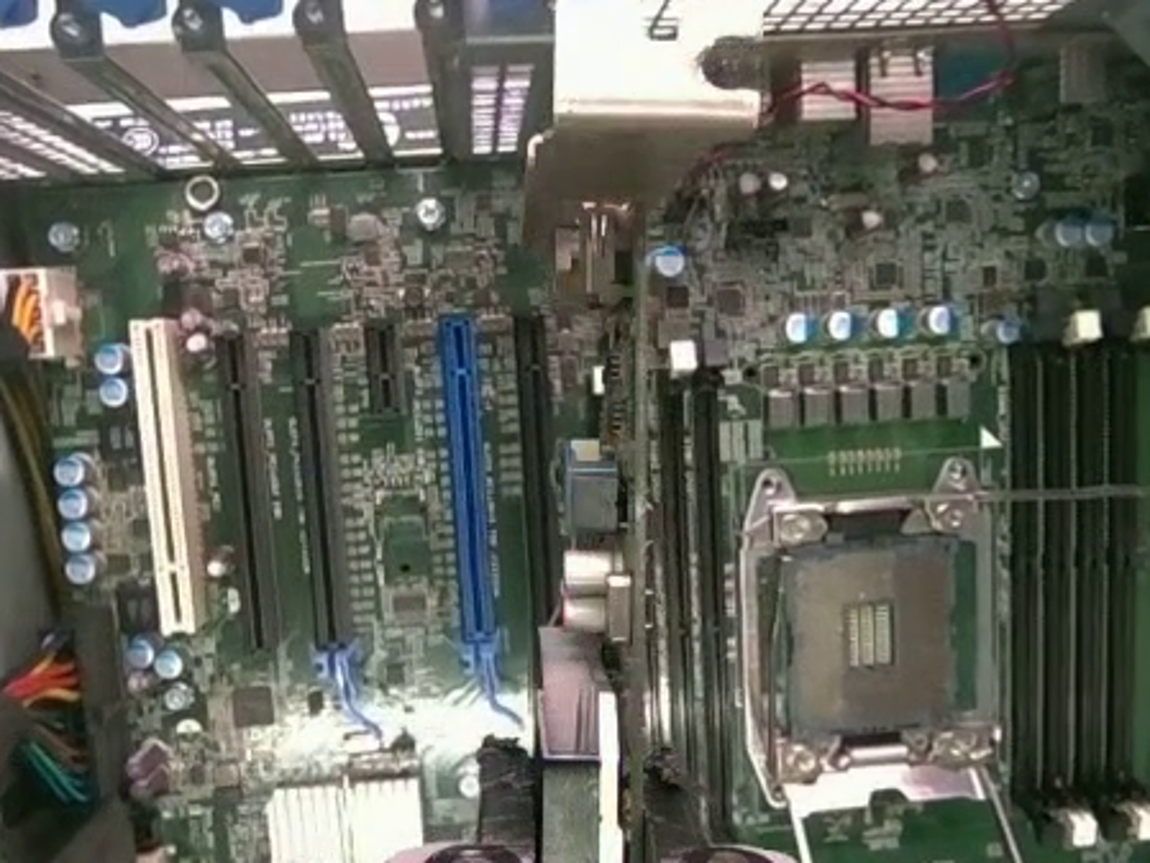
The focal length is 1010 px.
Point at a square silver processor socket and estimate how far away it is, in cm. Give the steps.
Pixel: (864, 628)
Opposite edges: (738, 638), (991, 621)
Size in pixels = sqrt((991 - 738)^2 + (638 - 621)^2) = 254 px
True size ≈ 7.8 cm
Distance from the camera = focal length * true size / size in pixels = 1010 * 7.8 / 254 = 31.0 cm
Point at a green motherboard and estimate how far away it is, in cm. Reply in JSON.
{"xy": [884, 423], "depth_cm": 29.4}
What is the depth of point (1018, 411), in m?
0.292
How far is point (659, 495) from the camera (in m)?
0.291
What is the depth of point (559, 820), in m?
0.130
